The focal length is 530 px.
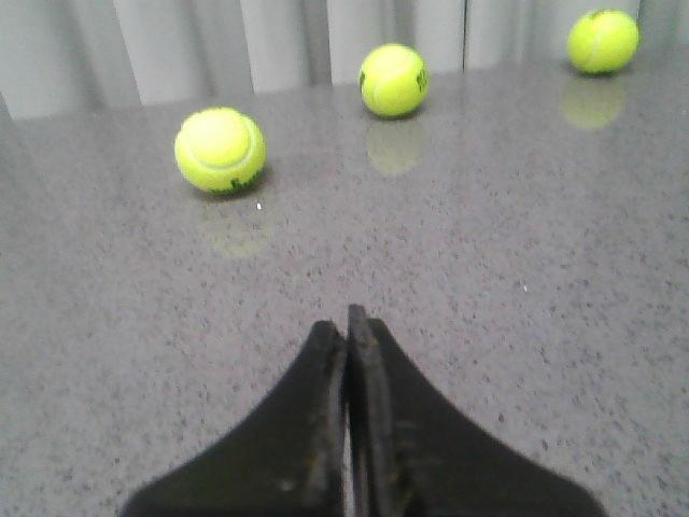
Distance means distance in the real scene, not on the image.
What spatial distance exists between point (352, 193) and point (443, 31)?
0.314 meters

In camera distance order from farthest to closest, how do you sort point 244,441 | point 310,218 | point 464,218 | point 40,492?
point 310,218
point 464,218
point 40,492
point 244,441

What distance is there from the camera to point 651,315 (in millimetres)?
269

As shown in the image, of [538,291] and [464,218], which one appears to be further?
[464,218]

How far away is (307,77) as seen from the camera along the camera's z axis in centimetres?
64.1

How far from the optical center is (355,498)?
10.4 cm

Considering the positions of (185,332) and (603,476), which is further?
(185,332)

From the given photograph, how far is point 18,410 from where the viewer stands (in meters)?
0.266

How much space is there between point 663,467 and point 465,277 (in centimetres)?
13.4

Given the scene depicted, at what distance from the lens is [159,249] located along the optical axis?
0.374 meters

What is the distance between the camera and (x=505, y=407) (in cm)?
23.5

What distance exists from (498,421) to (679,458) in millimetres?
68

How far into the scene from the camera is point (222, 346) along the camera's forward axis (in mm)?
287

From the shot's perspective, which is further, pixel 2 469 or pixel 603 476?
pixel 2 469

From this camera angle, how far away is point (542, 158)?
417mm

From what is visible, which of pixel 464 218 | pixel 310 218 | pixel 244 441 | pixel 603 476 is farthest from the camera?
pixel 310 218

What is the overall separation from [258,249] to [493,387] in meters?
0.181

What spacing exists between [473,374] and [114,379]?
18.3cm

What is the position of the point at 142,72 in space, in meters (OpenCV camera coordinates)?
(-0.238, -0.190, 0.625)

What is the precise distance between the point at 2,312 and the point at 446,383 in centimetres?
27.7

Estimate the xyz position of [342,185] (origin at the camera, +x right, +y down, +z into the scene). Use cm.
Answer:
(-0.2, -3.9, 42.0)

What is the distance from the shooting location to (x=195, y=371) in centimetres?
27.4

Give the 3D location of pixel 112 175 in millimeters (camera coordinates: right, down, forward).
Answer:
(-214, -54, 487)
